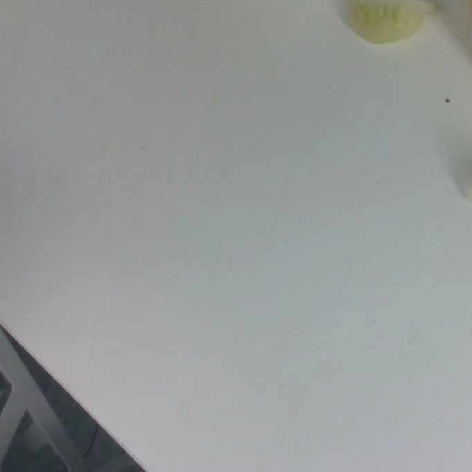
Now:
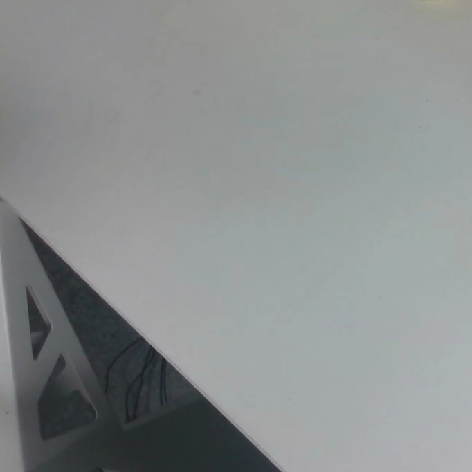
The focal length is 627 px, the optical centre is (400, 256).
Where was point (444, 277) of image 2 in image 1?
[406, 348]
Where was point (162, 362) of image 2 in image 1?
hidden
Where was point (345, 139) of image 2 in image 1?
[299, 196]
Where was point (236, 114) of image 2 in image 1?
[185, 170]
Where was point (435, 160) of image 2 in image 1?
[395, 219]
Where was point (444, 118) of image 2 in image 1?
[404, 172]
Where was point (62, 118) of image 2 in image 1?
[5, 176]
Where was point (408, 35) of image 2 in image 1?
[365, 81]
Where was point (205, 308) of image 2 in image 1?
[154, 384]
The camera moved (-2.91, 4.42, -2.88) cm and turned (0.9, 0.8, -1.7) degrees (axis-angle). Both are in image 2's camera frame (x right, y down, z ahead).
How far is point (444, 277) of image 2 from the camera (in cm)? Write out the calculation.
Match in image 1: (406, 348)
Lens distortion: small
Corrected for the turn = (406, 348) rotated by (-0.9, -0.8, 1.7) degrees = (394, 358)
Parallax in y = 358 - 277 = 81 px
Pixels from centre = 358 - 256 = 102 px
Depth = (focal length * move down - pixels from centre * move ahead) / parallax = (627 * 4.42 - 102 * (-2.88)) / 81 = (2771.34 - (-293.76)) / 81 = 3065.1 / 81 = 37.8 cm
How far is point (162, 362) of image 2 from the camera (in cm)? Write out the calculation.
Match in image 1: hidden, so can't triangulate
Depth: about 49.8 cm
